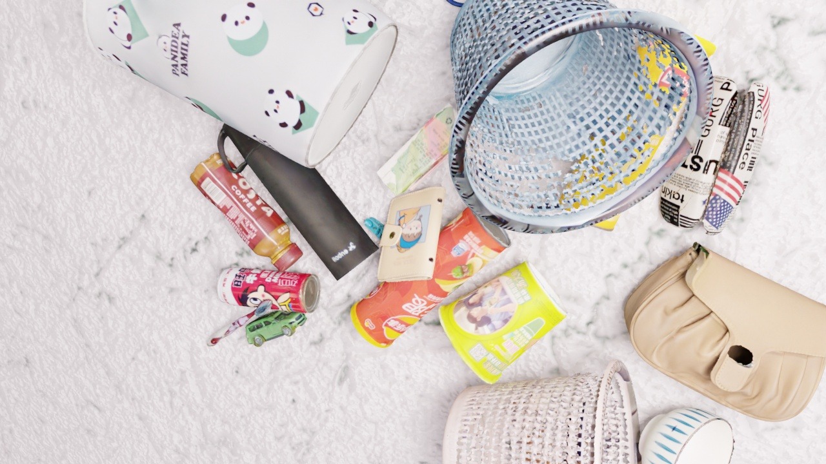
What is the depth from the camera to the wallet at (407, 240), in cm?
71.5
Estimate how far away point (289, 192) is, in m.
0.723
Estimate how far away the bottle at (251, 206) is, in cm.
78.6
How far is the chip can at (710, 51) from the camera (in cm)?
63.2
